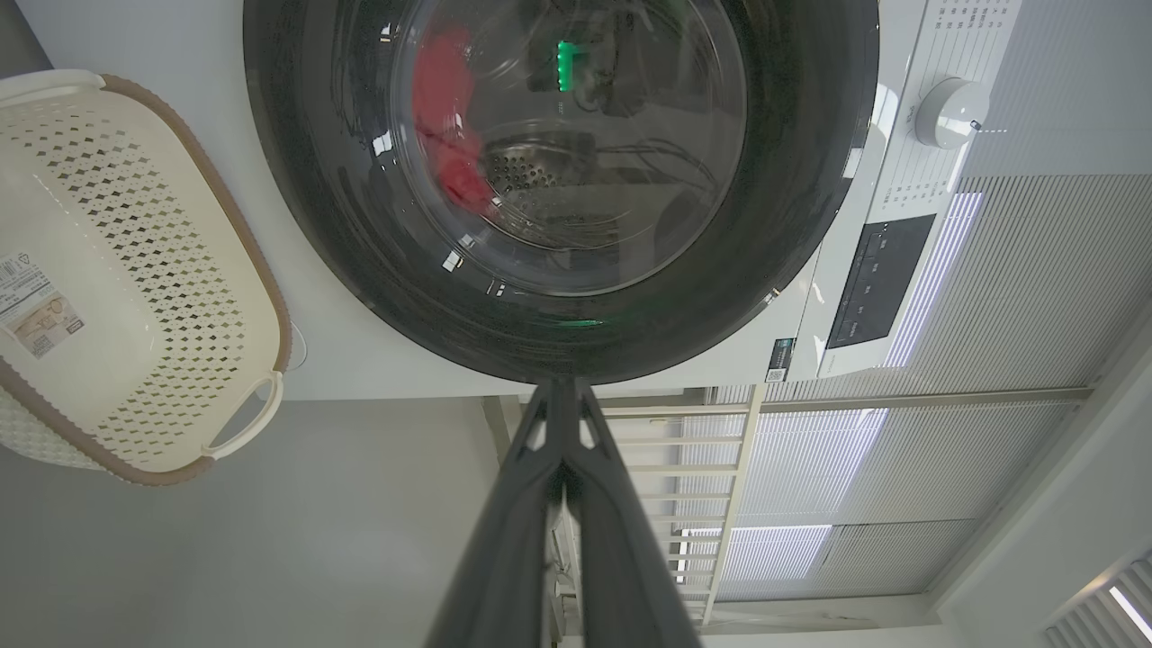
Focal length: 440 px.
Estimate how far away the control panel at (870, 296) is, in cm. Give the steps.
Real size ≈ 14.9 cm
Edges: (852, 345), (900, 220)
Size in pixels = sqrt((900 - 852)^2 + (345 - 220)^2) = 134 px
Distance = focal length * real size / size in pixels = 440 * 14.9 / 134 = 48.9 cm
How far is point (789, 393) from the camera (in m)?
1.64
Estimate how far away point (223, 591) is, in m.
0.50
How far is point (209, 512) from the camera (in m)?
0.49
